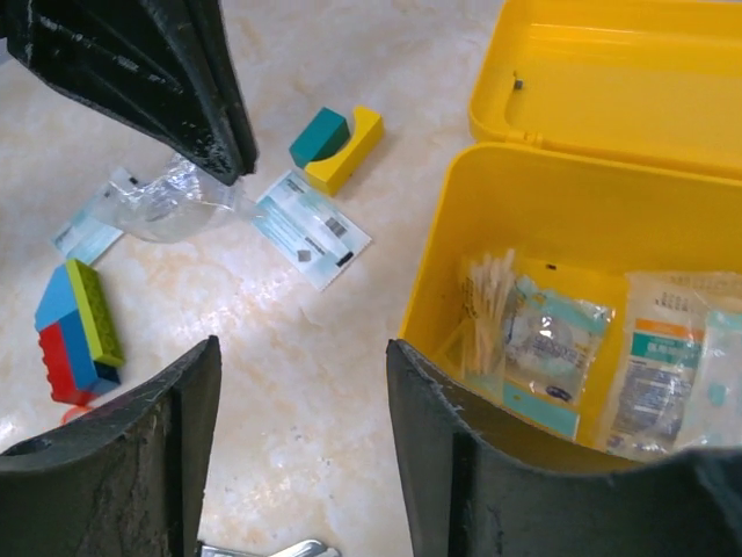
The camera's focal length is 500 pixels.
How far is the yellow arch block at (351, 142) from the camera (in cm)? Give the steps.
Actual size ≈ 8.0 cm
Edges: (314, 187), (377, 113)
Apparent size = √((377 − 314)² + (187 − 113)²) = 97 px
Distance from the camera = focal length × actual size / apparent size = 500 × 8.0 / 97 = 41.2 cm
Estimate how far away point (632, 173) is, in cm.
25.4
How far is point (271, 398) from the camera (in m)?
0.378
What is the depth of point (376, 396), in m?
0.361
